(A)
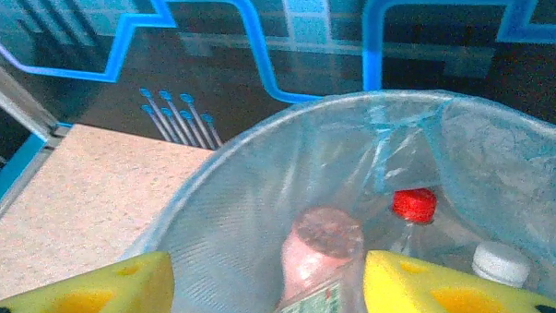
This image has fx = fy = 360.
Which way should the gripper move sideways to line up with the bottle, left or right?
right

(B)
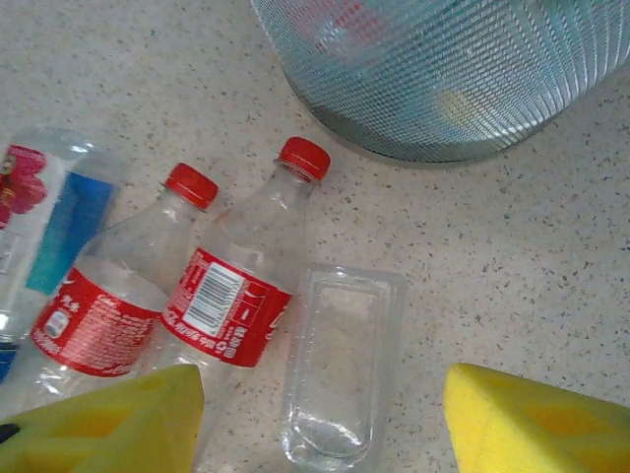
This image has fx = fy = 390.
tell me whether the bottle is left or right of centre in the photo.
left

